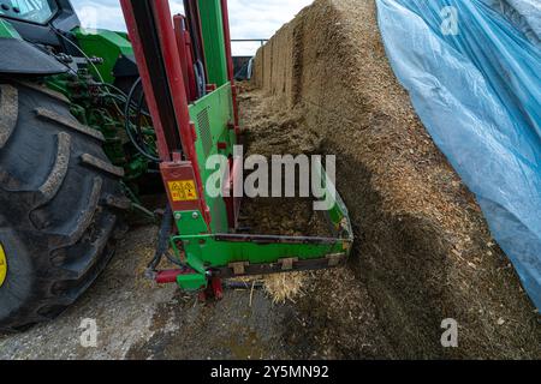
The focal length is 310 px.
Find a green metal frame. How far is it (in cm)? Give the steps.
Position in the image: (219, 237)
Endpoints: (190, 107), (272, 263)
Size in the image = √((272 − 190)² + (263 − 107)²) = 176 px
Physical size ≈ 120.6 cm
Distance = focal length × physical size / size in the image = 310 × 120.6 / 176 = 212.4 cm
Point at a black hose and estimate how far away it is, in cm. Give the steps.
Position in the image: (129, 124)
Endpoints: (131, 87), (148, 159)
Size in the image = √((148 − 131)² + (159 − 87)²) = 74 px
Physical size ≈ 45.6 cm
Distance = focal length × physical size / size in the image = 310 × 45.6 / 74 = 191.0 cm
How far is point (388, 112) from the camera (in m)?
2.488
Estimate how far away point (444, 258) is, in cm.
186.0
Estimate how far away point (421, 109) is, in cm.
246.2
